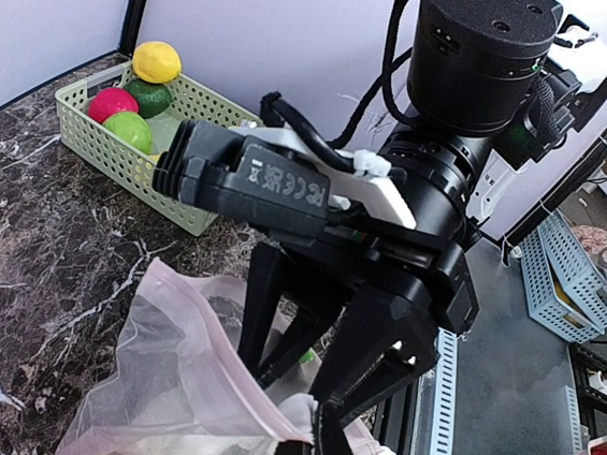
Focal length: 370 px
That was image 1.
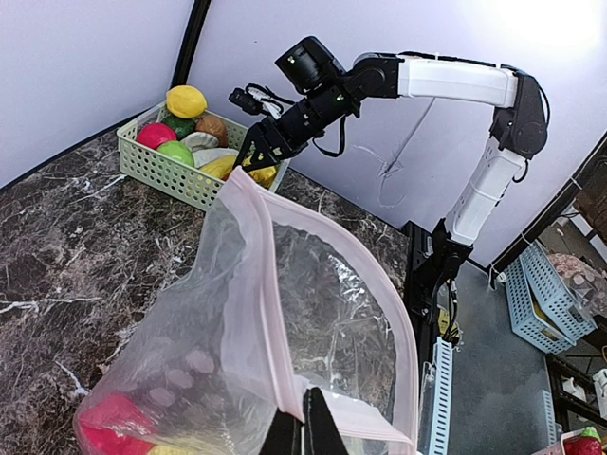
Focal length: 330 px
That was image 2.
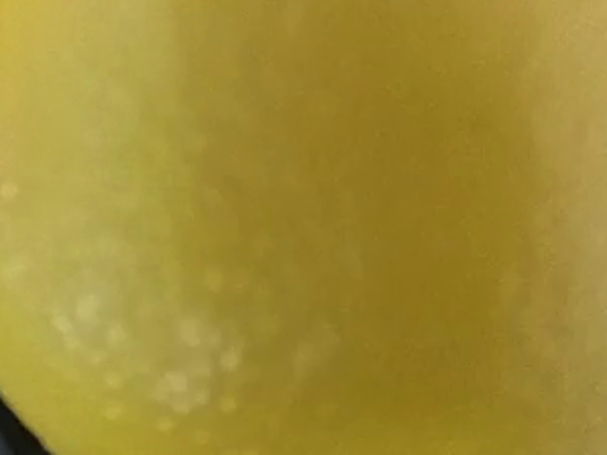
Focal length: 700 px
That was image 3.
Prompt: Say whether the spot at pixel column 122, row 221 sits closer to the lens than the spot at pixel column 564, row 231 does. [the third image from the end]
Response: Yes.

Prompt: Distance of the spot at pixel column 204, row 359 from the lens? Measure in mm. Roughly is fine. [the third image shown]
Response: 47

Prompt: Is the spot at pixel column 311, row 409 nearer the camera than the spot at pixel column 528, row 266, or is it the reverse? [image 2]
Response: spot at pixel column 311, row 409

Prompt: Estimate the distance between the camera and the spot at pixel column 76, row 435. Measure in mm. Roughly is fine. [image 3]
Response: 49

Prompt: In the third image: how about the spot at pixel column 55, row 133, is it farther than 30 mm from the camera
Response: Yes.

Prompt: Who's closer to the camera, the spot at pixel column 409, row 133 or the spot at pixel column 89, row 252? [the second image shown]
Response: spot at pixel column 89, row 252

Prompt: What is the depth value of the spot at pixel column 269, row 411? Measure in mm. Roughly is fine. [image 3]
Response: 48

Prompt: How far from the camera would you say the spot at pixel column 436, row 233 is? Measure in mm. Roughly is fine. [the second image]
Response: 592

